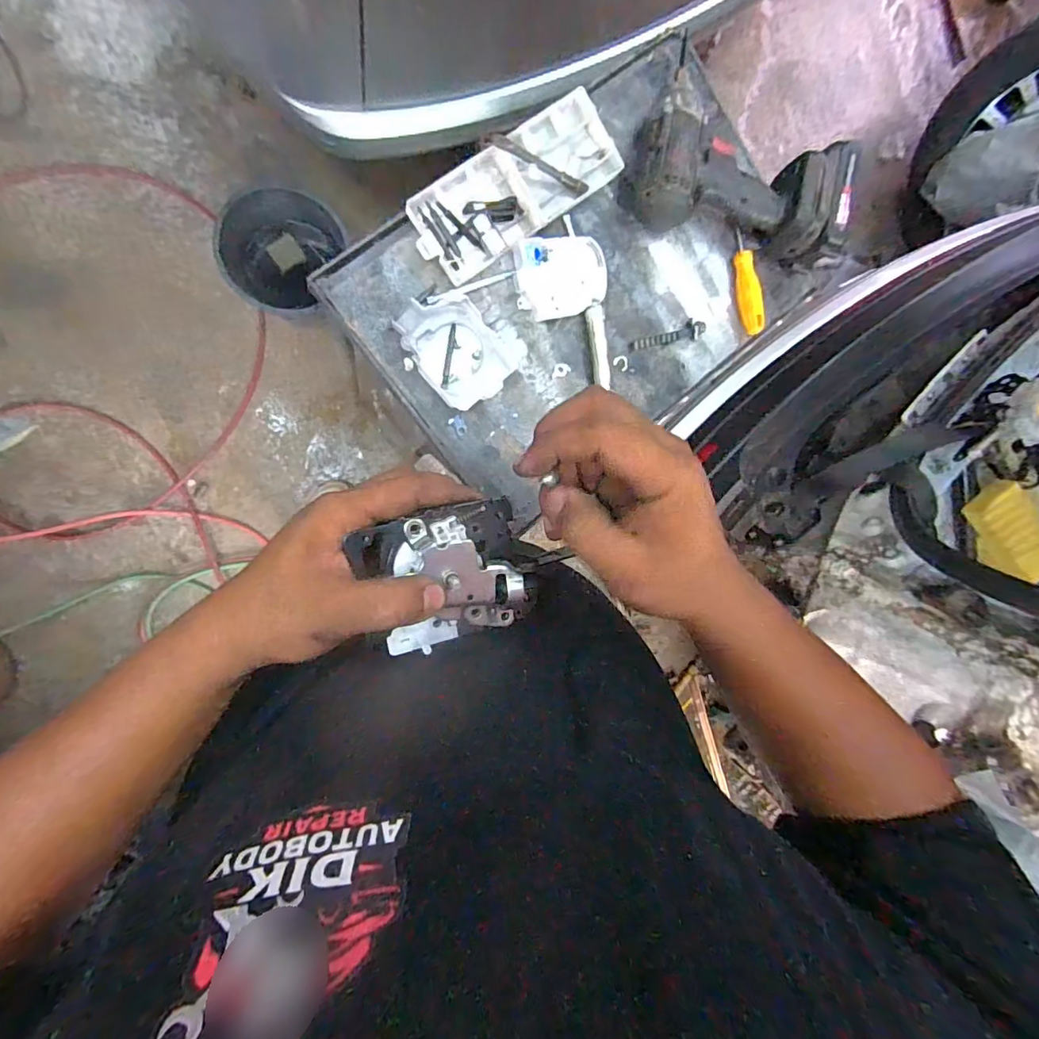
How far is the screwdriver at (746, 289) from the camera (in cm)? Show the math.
Opposite edges: (736, 227), (755, 336)
True size parallel to the image plane ≈ 12.7 cm
Size in the image = √((755 - 736)² + (336 - 227)²) = 111 px
Focal length ≈ 520 px
Distance from the camera = focal length · true size / size in the image = 520 · 12.7 / 111 = 59.5 cm
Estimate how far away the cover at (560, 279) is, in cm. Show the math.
Opposite edges: (515, 279), (607, 279)
True size parallel to the image plane ≈ 9.5 cm
Size in the image = 607 - 515 = 92 px
Distance from the camera = focal length · true size / size in the image = 520 · 9.5 / 92 = 53.7 cm
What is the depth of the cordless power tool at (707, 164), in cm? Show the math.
Opposite edges: (636, 131), (847, 232)
True size parallel to the image plane ≈ 24.8 cm
Size in the image = √((847 - 636)² + (232 - 131)²) = 234 px
Distance from the camera = focal length · true size / size in the image = 520 · 24.8 / 234 = 55.1 cm
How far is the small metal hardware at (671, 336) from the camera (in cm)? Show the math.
Opposite edges: (629, 343), (706, 328)
True size parallel to the image plane ≈ 8.7 cm
Size in the image = √((706 - 629)² + (343 - 328)²) = 78 px
Distance from the camera = focal length · true size / size in the image = 520 · 8.7 / 78 = 58.0 cm
